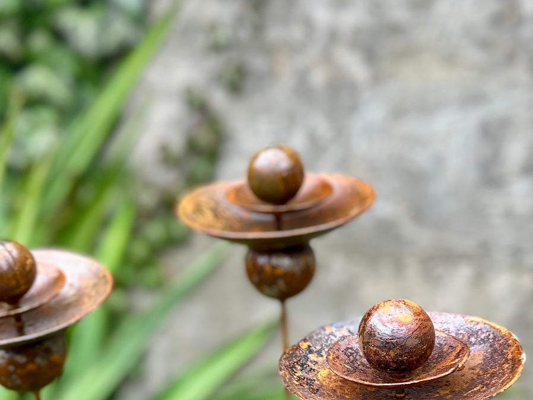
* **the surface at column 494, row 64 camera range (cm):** 82
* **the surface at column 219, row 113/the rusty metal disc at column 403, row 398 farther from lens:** surface at column 219, row 113
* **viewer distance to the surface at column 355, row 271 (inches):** 37
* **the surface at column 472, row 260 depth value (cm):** 87
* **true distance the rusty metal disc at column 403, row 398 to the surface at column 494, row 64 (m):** 0.41
